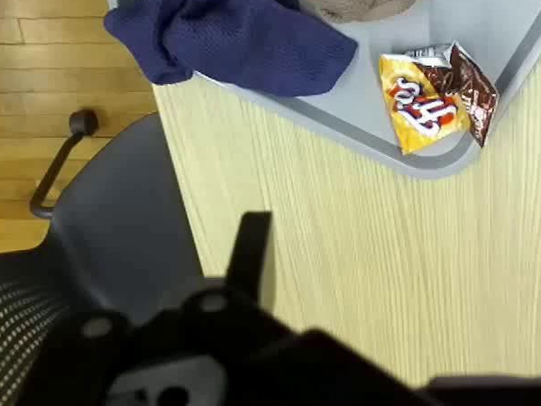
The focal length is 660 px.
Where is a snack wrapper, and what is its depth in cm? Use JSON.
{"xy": [440, 94], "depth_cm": 64.8}
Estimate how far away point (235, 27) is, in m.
0.605
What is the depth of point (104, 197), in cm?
114.3
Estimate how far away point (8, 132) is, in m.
1.637
